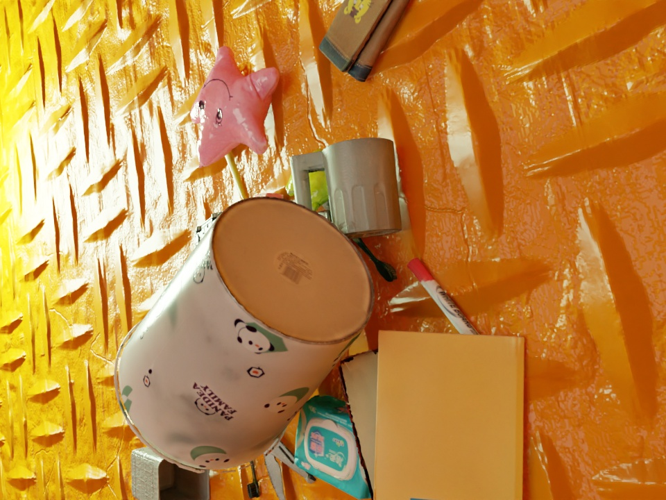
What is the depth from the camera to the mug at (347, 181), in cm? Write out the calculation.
Opposite edges: (294, 187), (398, 188)
Real span across the line of sight ≈ 12.0 cm
Span in pixels = sqrt((398 - 294)^2 + (188 - 187)^2) = 104 px
Focal length ≈ 640 px
Distance from the camera = focal length * real span / span in pixels = 640 * 12.0 / 104 = 73.8 cm
